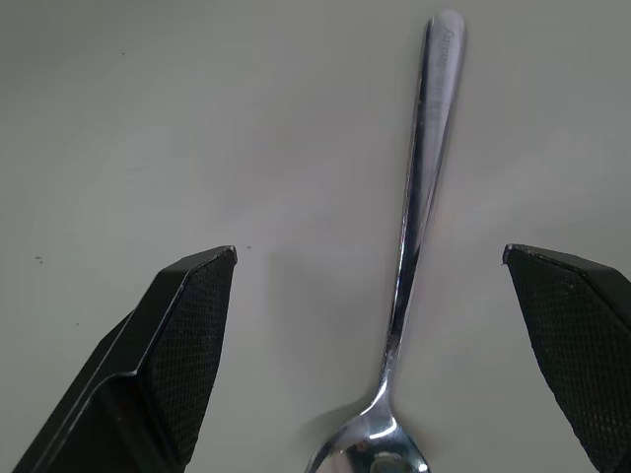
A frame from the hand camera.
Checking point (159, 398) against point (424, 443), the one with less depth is point (159, 398).
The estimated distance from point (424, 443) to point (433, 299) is 48 mm.
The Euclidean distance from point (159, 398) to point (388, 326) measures 80 mm.
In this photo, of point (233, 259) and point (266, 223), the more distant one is point (266, 223).
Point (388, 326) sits 124 mm from the camera.
